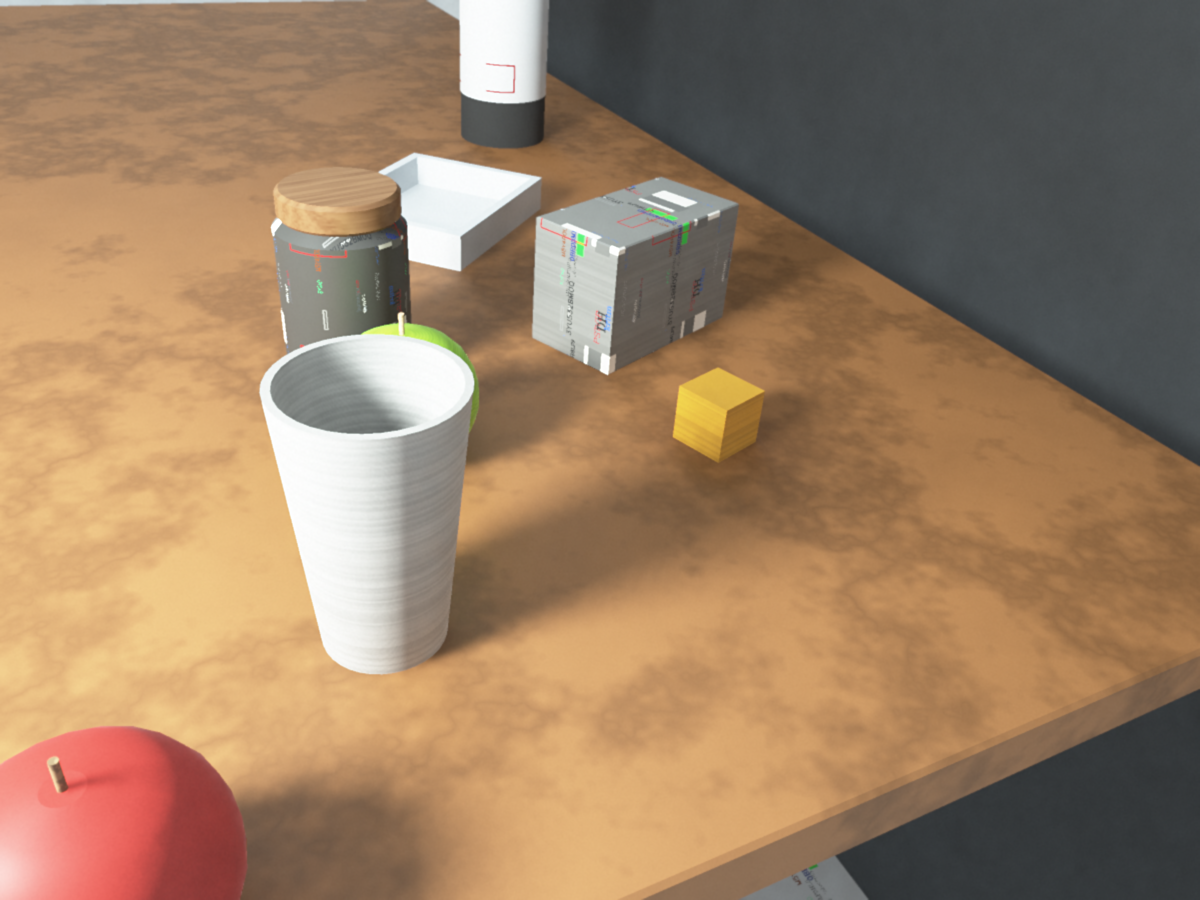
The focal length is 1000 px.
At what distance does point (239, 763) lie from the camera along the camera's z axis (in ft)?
1.091

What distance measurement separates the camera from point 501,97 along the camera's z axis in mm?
872

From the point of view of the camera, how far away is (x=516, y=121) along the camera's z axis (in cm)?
88.7

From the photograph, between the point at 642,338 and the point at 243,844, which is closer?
the point at 243,844

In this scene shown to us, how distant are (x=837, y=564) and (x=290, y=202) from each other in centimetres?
30.5

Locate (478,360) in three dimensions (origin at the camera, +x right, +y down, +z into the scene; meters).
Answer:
(-0.069, -0.051, 0.571)

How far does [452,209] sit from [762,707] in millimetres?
505

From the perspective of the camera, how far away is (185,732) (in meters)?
0.342

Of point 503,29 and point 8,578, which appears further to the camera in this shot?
point 503,29

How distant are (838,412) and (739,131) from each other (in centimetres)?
50.7

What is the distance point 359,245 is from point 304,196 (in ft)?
0.114

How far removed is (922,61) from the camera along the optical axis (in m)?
0.748

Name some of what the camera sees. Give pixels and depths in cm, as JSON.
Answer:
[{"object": "cup", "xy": [374, 488], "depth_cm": 31.3}, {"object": "tray", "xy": [458, 203], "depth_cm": 76.7}]

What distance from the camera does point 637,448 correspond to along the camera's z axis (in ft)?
1.664

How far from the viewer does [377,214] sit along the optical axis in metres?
0.485

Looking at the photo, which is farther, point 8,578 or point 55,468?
point 55,468

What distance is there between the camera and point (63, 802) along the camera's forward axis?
237 mm

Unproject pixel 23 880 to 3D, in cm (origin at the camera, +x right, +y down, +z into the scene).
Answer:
(-13.0, 9.7, 22.6)
